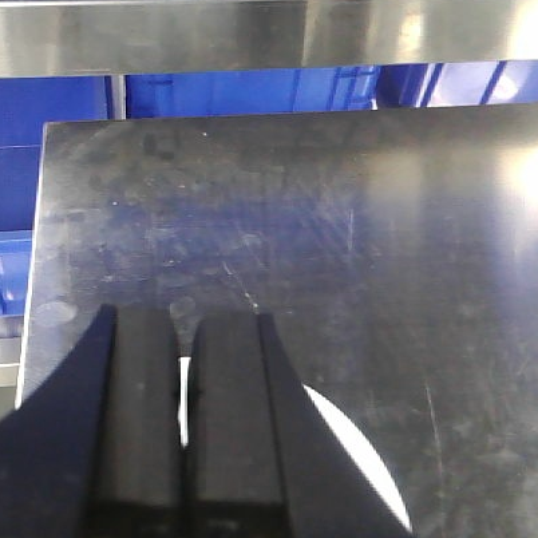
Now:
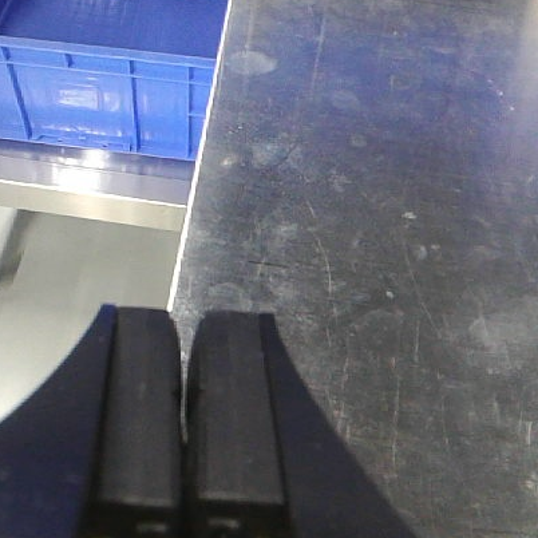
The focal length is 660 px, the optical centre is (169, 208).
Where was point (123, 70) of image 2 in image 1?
out of view
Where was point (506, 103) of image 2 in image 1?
hidden
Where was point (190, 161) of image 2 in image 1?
hidden
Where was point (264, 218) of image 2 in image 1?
hidden
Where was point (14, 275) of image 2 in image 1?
out of view
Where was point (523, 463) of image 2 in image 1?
out of view
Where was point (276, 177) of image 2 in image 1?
hidden
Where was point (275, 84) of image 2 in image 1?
[76, 331]
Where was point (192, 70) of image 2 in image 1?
hidden
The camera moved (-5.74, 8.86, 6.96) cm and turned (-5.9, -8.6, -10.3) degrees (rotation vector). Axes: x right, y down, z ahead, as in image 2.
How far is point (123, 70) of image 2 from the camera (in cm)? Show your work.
In image 1: out of view, so can't triangulate
Depth by eye ≈ 69.8 cm
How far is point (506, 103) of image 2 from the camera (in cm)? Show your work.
In image 1: hidden, so can't triangulate
Depth by eye ≈ 32.6 cm
